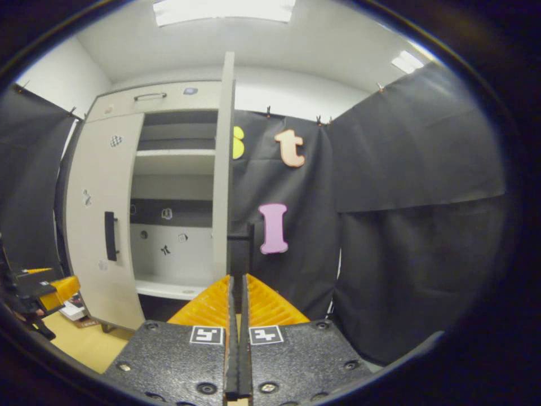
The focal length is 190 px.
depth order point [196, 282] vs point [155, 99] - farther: Point [196, 282]
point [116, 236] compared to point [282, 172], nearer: Point [116, 236]
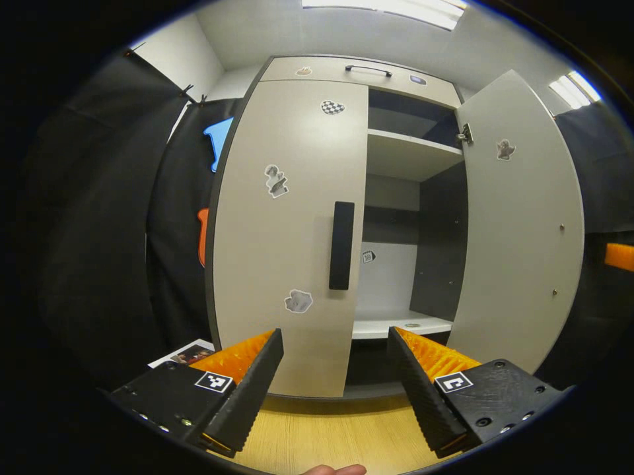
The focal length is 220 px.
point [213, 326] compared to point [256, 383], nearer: Point [256, 383]
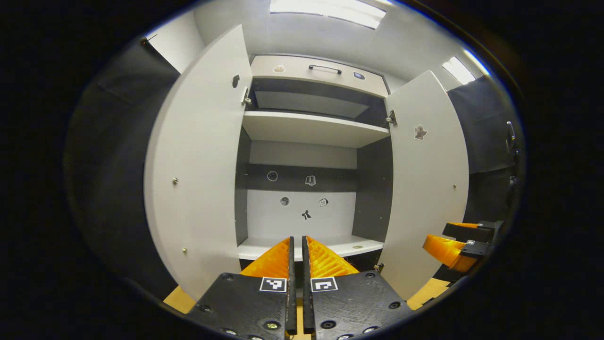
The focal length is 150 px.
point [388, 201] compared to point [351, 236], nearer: Point [388, 201]
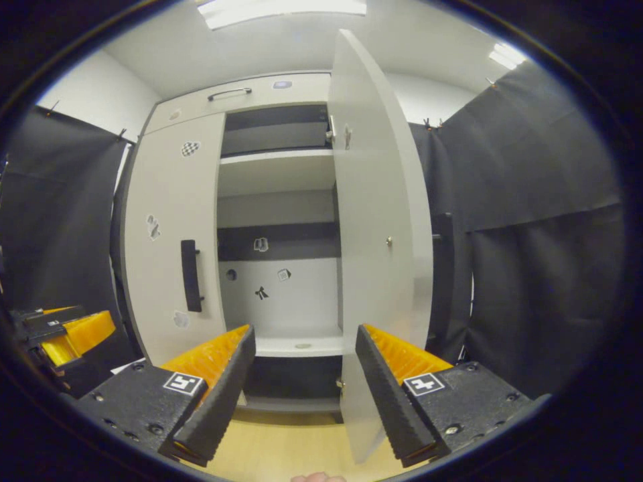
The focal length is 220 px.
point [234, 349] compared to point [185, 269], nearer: Point [234, 349]
